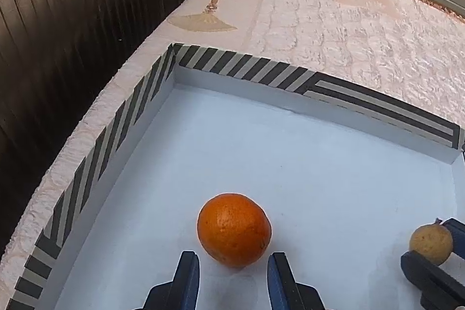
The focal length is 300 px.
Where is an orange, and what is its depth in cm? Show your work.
Location: (234, 229)
Endpoints: (206, 202), (260, 256)
Size in pixels = √((260 - 206)² + (256 - 202)²) = 76 px
Actual size ≈ 3.2 cm
Depth = focal length · actual size / size in pixels = 300 · 3.2 / 76 = 12.6 cm
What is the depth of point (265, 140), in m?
0.184
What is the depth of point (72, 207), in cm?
13.0
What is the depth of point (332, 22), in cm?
28.2
